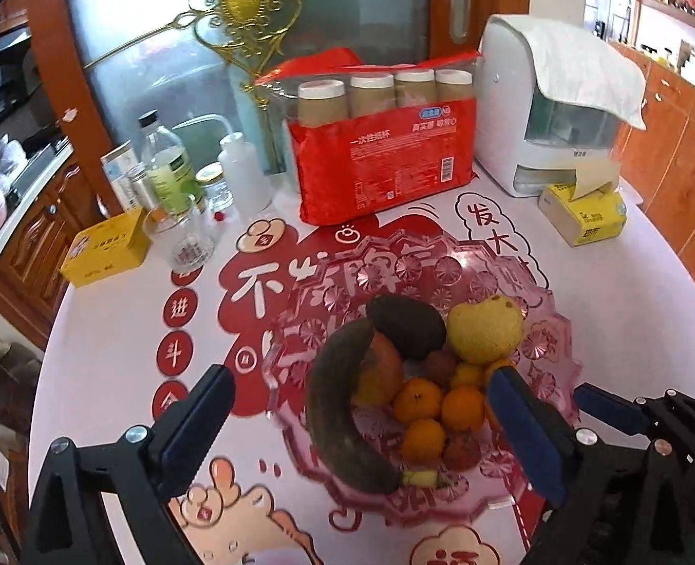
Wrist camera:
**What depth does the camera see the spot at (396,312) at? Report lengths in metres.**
0.282 m

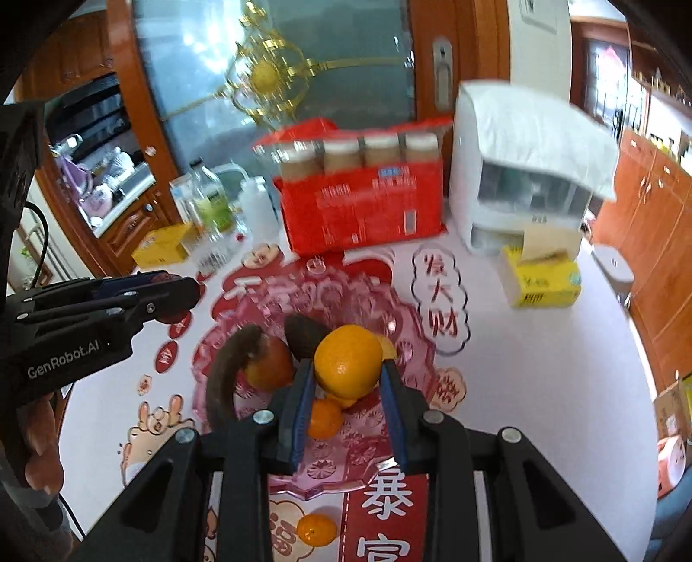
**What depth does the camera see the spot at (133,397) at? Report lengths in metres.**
0.317 m

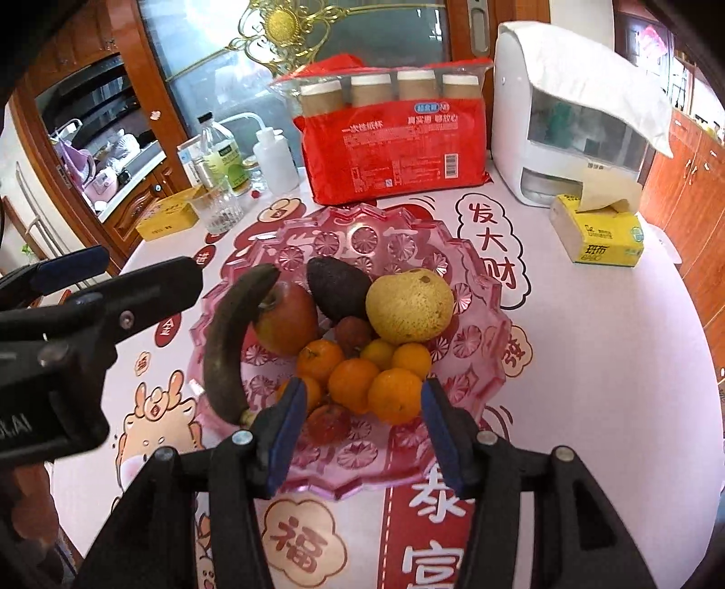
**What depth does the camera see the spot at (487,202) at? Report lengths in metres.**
0.375 m

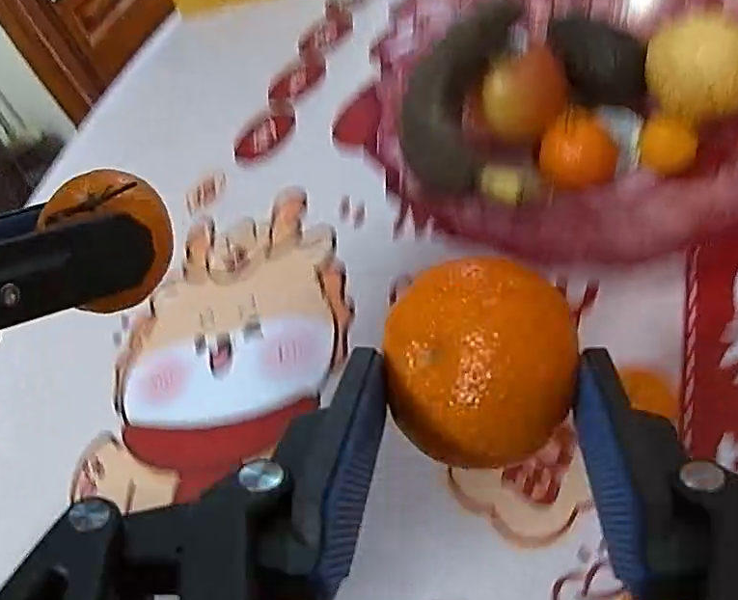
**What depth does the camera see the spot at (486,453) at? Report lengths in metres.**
0.112 m

